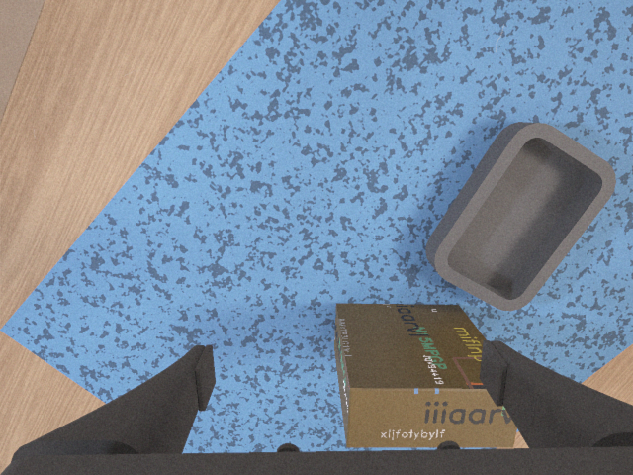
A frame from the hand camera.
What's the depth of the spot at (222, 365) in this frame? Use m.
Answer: 0.297 m
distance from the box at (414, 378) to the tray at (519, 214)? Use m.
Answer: 0.132 m
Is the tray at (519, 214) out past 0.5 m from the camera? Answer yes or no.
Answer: no
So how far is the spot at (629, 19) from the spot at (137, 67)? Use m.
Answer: 0.281 m
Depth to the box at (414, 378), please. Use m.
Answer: 0.207 m
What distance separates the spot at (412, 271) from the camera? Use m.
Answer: 0.281 m
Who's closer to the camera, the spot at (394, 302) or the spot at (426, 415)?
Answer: the spot at (426, 415)
